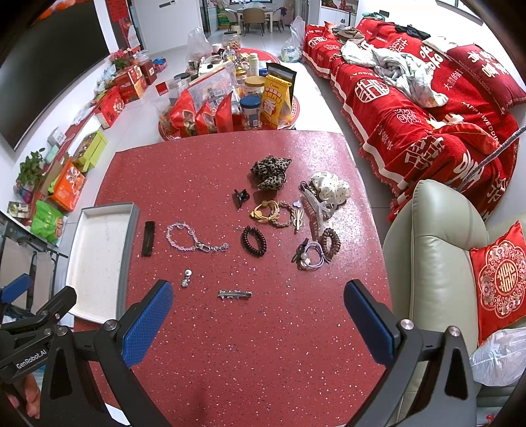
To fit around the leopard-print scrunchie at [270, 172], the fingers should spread three inches.
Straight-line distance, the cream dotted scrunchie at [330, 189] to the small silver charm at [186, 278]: fourteen inches.
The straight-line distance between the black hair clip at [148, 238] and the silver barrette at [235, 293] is nine inches.
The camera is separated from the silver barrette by fourteen inches.
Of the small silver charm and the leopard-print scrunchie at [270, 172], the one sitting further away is the leopard-print scrunchie.
